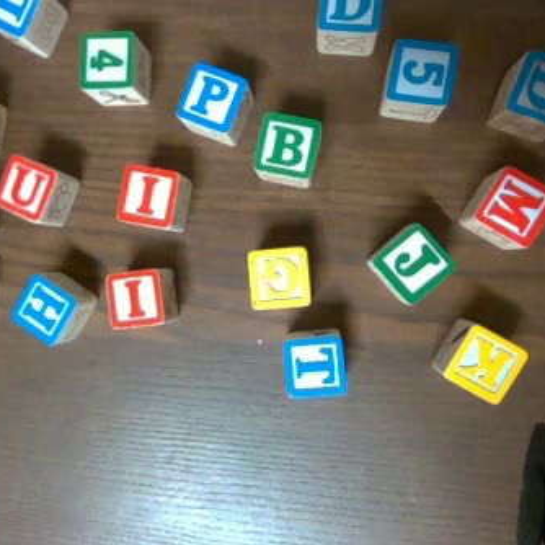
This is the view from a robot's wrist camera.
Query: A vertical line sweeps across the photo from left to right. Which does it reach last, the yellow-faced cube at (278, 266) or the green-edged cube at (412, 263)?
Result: The green-edged cube
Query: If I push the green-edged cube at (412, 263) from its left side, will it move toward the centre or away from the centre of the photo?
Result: Away from the centre
